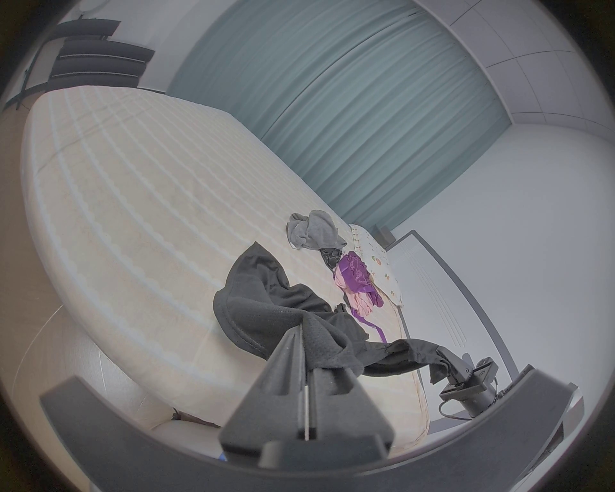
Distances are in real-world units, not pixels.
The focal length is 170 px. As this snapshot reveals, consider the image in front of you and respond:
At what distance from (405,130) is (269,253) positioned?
1739mm

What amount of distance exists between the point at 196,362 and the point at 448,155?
7.372 feet

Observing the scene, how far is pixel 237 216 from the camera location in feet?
1.453

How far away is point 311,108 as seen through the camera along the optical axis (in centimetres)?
128.9

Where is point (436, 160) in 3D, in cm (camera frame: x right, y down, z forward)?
(133.6, -87.3, 132.1)

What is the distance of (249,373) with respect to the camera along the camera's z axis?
0.220 m

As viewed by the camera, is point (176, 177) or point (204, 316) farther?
point (176, 177)

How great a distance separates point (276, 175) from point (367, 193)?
42.82 inches

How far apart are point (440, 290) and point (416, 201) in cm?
113.5

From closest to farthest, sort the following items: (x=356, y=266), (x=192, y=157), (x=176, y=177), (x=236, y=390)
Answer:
(x=236, y=390), (x=176, y=177), (x=192, y=157), (x=356, y=266)

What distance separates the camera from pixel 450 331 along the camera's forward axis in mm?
624

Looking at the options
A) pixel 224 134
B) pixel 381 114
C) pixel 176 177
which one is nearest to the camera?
pixel 176 177

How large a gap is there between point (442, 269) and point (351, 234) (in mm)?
718

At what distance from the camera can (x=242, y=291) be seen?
0.932 ft

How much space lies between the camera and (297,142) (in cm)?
146.4

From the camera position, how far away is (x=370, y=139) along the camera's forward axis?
135.2 cm

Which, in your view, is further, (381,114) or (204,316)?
(381,114)

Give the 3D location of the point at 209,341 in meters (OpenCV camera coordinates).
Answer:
(-0.151, 0.148, 0.211)

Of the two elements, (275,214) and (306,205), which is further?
(306,205)

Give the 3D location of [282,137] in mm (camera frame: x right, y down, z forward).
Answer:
(-246, -1069, 1460)

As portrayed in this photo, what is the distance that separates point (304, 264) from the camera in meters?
0.547

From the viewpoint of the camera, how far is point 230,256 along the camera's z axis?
34.6cm

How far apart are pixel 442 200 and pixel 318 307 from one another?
1749mm
